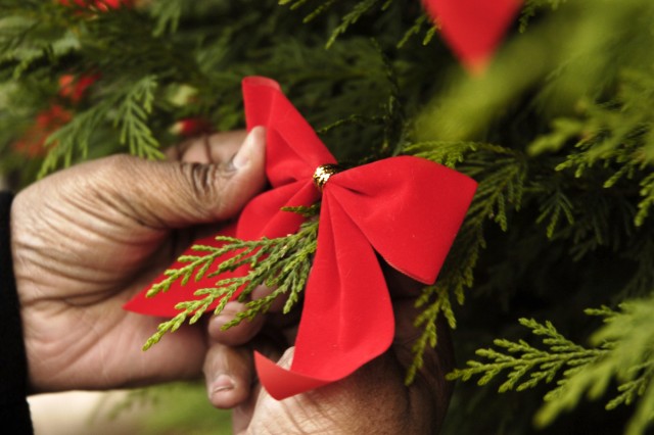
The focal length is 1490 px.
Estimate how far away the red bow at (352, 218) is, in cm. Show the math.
Endpoints: (403, 156), (276, 400)
True size ≈ 9.5 cm
Size in the image = √((403 − 276)² + (400 − 156)²) = 275 px
Distance = focal length × true size / size in the image = 1490 × 9.5 / 275 = 51.5 cm
